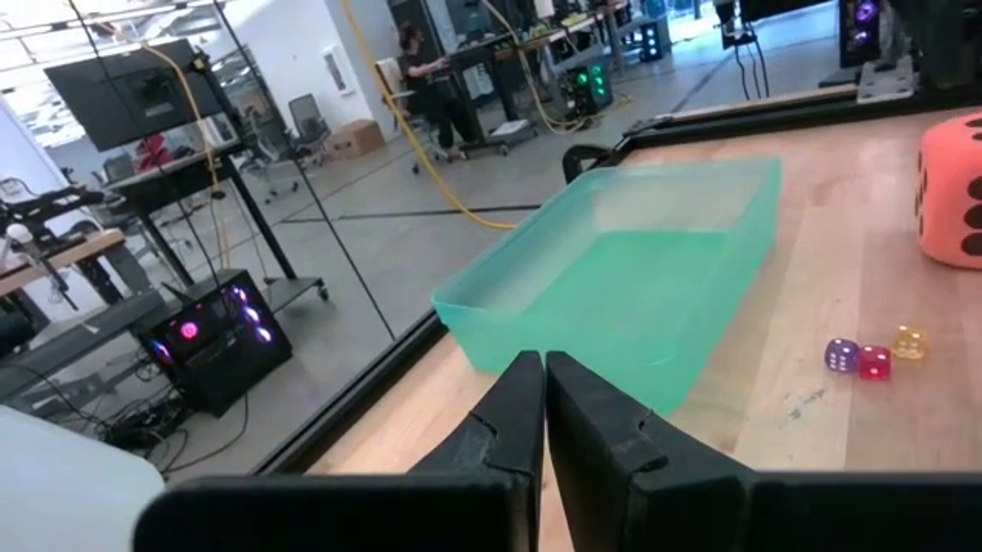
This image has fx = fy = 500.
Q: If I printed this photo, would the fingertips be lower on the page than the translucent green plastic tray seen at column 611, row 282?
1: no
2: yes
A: 2
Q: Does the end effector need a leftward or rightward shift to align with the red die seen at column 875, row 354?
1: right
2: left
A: 1
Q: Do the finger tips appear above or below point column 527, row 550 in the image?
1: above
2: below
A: 1
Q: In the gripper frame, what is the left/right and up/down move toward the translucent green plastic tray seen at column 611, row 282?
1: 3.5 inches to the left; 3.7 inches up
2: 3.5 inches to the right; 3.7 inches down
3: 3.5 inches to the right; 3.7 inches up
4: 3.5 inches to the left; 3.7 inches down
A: 2
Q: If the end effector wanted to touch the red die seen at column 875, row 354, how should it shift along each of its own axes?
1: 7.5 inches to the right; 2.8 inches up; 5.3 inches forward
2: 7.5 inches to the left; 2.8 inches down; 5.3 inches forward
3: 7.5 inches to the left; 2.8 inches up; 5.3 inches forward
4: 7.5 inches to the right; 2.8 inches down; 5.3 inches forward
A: 4
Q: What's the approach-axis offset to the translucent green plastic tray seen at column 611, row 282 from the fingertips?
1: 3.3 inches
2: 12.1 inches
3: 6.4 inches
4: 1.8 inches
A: 2
